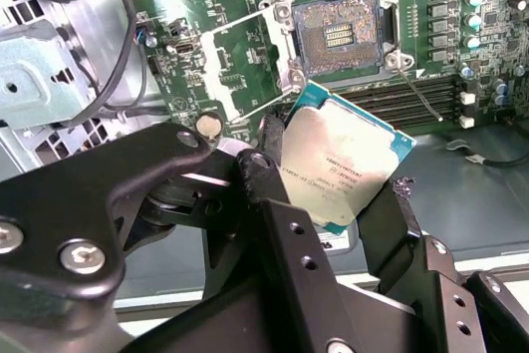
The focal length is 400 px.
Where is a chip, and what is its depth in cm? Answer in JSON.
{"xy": [348, 166], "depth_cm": 14.3}
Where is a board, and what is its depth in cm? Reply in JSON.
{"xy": [234, 46], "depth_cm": 28.7}
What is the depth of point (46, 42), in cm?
20.8
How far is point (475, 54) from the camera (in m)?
0.285
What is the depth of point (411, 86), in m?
0.274
